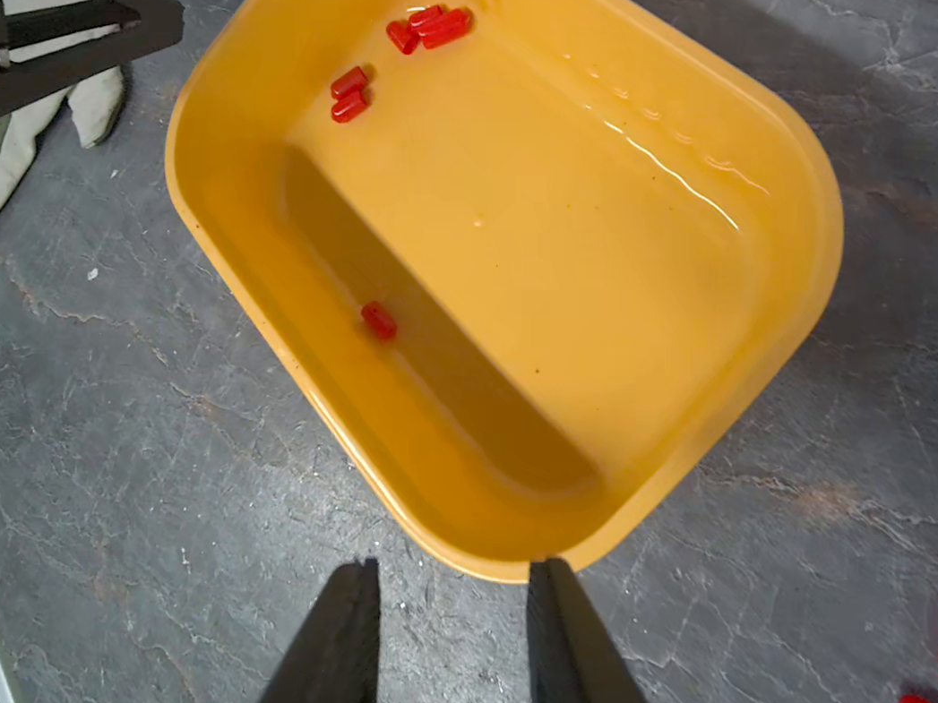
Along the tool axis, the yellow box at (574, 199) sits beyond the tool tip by 17.8 centimeters.
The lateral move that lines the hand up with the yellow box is 5.0 centimeters right.
